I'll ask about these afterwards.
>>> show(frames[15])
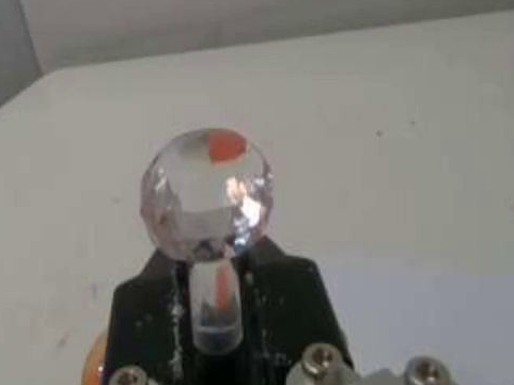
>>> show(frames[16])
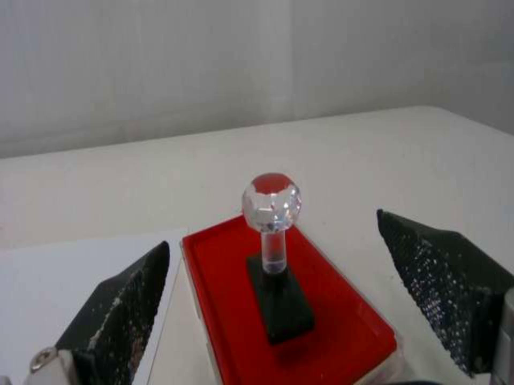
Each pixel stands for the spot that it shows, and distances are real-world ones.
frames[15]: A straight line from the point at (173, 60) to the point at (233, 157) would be 18.3 inches long.
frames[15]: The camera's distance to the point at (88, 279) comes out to 12.0 inches.
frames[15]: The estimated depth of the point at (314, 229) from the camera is 11.7 inches.
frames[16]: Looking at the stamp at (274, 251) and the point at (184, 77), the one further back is the point at (184, 77).
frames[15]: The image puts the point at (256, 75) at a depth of 18.8 inches.
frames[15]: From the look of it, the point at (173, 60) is 21.8 inches from the camera.
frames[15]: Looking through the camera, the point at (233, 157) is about 4.3 inches away.
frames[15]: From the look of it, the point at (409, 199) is 11.7 inches from the camera.
